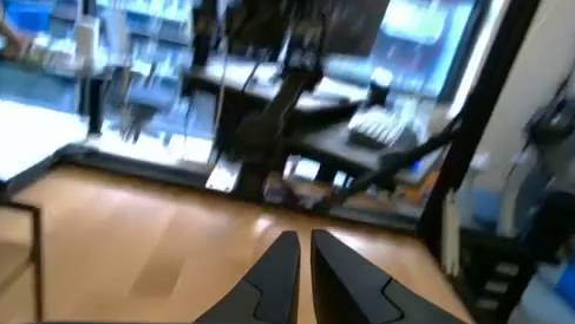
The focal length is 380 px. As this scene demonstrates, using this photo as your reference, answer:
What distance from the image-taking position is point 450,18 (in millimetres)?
3462

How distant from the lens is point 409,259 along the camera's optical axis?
26.81 inches

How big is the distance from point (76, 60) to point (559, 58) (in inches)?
147.69

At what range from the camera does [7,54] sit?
1870 mm

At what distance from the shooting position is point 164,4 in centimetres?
314.3

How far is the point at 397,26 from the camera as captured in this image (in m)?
3.50

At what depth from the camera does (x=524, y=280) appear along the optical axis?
78.8cm

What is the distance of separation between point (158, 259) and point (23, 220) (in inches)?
8.01

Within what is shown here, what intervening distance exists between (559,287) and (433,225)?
2.39m

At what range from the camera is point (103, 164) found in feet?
2.35

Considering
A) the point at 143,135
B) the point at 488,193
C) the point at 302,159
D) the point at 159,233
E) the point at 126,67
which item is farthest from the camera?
the point at 143,135

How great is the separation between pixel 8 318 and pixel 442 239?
2.181 ft

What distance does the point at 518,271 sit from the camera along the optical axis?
0.78 metres

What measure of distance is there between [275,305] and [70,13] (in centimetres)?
369.4

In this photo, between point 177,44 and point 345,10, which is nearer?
point 345,10

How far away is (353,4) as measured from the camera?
3.658 ft

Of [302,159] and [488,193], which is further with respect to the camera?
[488,193]

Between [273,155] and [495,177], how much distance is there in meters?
2.11

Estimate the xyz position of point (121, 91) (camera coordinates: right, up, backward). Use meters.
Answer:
(-1.213, 0.510, -2.734)

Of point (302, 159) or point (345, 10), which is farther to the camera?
point (345, 10)

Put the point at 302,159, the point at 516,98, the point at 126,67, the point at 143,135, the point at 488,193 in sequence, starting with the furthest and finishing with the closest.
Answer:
1. the point at 516,98
2. the point at 143,135
3. the point at 126,67
4. the point at 488,193
5. the point at 302,159

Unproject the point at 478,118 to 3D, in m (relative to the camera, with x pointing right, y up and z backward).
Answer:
(0.332, 0.074, -0.685)

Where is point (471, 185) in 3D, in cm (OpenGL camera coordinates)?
(103.4, -13.2, -219.9)
